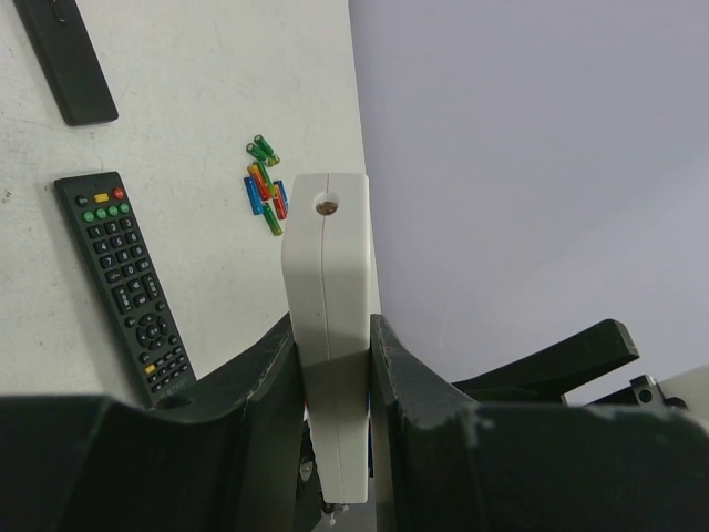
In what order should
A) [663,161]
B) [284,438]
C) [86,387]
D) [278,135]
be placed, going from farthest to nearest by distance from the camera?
[663,161], [278,135], [86,387], [284,438]

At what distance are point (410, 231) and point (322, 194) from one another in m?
0.749

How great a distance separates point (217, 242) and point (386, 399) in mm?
383

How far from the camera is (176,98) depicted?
15.51 inches

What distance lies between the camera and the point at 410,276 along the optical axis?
0.850m

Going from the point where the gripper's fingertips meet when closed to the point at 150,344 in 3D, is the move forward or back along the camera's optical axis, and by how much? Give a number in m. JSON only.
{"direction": "forward", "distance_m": 0.171}

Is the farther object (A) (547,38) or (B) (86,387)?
(A) (547,38)

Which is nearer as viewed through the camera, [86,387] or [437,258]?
[86,387]

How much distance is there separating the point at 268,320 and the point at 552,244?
51.4cm

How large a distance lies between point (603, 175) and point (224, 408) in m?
0.787

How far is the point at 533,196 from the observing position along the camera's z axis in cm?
74.9

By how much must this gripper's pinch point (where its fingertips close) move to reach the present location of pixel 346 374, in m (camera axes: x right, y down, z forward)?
(0.003, 0.011, -0.029)

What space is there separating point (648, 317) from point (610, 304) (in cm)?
5.8

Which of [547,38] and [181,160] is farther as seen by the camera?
[547,38]

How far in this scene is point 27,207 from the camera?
270mm

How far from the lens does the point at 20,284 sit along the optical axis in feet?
0.865

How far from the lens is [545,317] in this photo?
0.762 m

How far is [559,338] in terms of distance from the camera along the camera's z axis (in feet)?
2.478

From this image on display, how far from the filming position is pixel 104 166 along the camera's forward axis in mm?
322

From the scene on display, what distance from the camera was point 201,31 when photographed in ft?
1.413

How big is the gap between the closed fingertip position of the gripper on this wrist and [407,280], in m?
0.713

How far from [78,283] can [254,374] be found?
0.268 metres

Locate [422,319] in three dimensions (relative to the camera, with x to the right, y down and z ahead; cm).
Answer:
(13.7, 9.5, 85.0)

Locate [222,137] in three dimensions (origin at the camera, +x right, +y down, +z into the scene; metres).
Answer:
(-0.135, -0.137, 0.449)

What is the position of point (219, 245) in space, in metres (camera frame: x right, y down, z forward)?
(-0.132, -0.025, 0.434)

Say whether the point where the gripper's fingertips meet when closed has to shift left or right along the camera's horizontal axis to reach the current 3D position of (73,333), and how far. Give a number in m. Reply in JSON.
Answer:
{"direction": "left", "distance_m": 0.183}

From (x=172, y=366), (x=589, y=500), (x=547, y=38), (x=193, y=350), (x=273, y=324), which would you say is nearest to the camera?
(x=589, y=500)
